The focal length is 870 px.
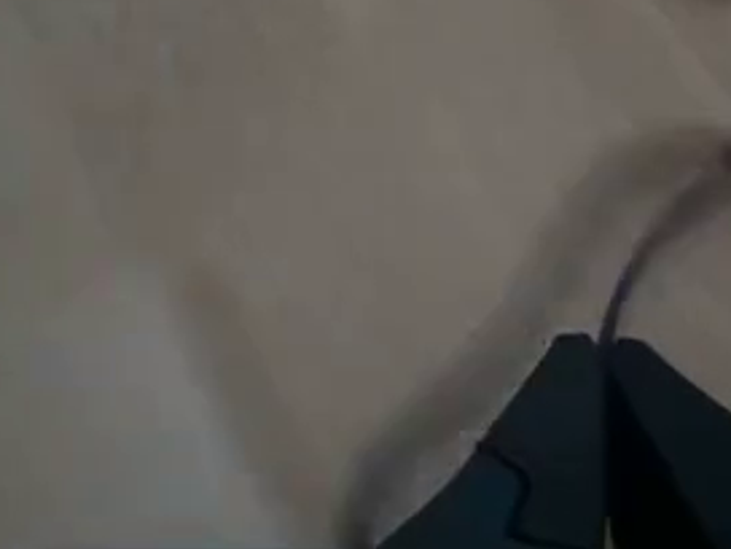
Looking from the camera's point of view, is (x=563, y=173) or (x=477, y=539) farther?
(x=563, y=173)

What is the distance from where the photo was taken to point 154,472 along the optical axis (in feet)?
0.401

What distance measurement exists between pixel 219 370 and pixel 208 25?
5.6cm

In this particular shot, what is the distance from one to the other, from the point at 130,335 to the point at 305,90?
0.144ft

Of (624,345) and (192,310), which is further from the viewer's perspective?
(192,310)

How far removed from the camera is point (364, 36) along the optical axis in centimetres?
13.8

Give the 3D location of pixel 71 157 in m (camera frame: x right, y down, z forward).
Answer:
(-0.044, -0.018, 0.140)

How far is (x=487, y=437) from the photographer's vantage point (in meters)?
0.077

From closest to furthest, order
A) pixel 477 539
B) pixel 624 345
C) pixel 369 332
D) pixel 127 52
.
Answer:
pixel 477 539 → pixel 624 345 → pixel 369 332 → pixel 127 52

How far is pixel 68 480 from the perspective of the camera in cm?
12.4

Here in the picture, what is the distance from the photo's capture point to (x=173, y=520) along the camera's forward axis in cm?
12.0

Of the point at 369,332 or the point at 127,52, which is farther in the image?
the point at 127,52

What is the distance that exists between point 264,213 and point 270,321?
1.6cm

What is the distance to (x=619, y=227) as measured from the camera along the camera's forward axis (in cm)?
12.1

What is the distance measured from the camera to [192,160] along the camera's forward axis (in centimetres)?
13.6

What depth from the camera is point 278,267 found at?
5.05 inches

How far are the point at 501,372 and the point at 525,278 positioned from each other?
1.4 cm

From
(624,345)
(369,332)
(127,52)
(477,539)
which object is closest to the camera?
(477,539)

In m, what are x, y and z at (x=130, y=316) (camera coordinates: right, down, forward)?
(-0.032, 0.006, 0.130)

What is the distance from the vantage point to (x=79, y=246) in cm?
13.5

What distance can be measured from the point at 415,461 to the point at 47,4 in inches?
3.77

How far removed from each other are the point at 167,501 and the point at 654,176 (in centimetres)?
8.0

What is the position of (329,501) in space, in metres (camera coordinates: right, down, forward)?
(-0.004, 0.029, 0.117)
